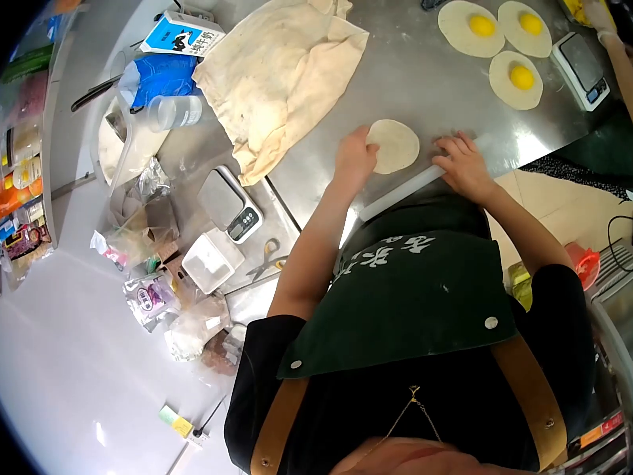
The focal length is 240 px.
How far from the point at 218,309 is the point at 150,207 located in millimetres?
448

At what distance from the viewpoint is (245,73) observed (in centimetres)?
44.5

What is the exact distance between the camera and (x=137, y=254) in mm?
614

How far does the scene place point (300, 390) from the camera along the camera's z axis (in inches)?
7.76

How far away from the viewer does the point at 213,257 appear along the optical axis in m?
0.802

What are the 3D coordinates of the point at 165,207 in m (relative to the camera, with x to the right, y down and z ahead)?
(-0.508, -0.100, 0.700)

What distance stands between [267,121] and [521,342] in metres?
0.577

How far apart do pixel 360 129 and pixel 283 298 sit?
30.0 centimetres

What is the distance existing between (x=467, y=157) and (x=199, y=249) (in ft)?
2.696

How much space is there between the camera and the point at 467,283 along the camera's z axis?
19.5 centimetres

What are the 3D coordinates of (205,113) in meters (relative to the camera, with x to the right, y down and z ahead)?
(-0.308, -0.335, 0.549)

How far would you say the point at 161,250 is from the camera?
2.452 ft

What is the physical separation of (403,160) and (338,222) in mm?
189

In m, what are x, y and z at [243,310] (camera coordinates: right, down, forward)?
(-0.284, 0.278, 0.885)

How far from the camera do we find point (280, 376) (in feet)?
0.675

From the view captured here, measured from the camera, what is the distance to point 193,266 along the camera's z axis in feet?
2.536

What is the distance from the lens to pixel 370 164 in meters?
0.385

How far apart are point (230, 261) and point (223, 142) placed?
1.095 ft
